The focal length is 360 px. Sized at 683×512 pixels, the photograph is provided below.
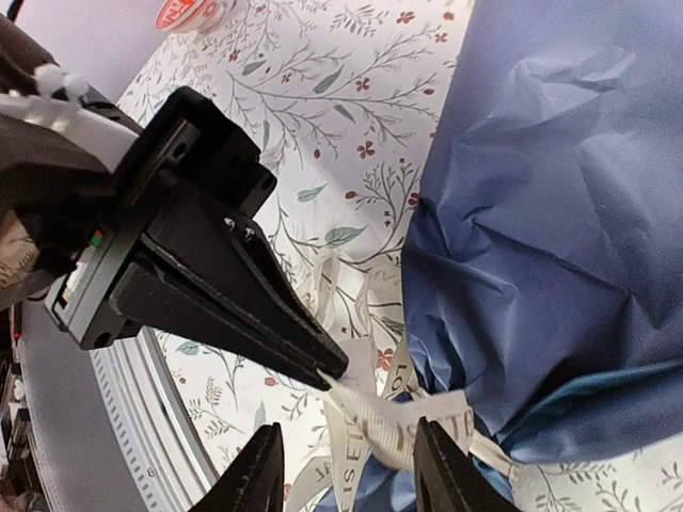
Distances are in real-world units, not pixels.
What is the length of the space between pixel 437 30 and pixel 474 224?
0.19 meters

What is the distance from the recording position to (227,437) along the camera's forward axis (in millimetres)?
262

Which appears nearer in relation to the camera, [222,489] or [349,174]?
[222,489]

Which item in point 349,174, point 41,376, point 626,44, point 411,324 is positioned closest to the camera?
point 626,44

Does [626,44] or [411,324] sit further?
[411,324]

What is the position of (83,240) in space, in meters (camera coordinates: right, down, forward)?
(-0.090, -0.005, 0.104)

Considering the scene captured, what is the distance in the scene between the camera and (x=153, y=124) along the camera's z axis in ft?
0.35

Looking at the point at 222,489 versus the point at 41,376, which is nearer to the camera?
the point at 222,489

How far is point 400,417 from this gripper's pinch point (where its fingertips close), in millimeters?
19

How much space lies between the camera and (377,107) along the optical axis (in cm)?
26.1

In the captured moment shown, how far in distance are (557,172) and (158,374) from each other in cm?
36.3

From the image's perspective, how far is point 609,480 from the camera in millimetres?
141

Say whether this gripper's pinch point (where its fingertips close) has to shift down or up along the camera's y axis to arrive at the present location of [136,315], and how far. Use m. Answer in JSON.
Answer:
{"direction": "up", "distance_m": 0.033}

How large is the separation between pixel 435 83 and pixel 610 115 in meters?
0.15

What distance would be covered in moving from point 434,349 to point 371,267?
0.268ft

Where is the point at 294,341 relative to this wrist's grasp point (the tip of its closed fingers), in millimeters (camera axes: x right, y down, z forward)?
(-17, -25, 18)

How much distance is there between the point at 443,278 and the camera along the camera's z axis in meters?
0.17

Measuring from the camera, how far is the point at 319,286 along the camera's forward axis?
252 millimetres

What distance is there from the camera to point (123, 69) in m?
0.52

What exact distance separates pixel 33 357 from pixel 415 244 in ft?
2.45

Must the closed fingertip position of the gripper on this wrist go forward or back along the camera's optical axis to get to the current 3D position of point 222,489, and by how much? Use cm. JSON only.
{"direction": "back", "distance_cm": 3.2}

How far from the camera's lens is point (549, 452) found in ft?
0.39

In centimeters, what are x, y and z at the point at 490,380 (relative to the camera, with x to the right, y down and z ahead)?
(6.2, 5.3, 13.9)

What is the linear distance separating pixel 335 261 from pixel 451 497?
0.20m

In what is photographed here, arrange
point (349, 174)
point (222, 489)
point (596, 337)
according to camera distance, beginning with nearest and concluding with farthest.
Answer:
point (222, 489) < point (596, 337) < point (349, 174)

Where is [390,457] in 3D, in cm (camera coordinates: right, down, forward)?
(1.4, 6.2, 9.9)

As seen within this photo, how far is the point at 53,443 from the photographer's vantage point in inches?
16.82
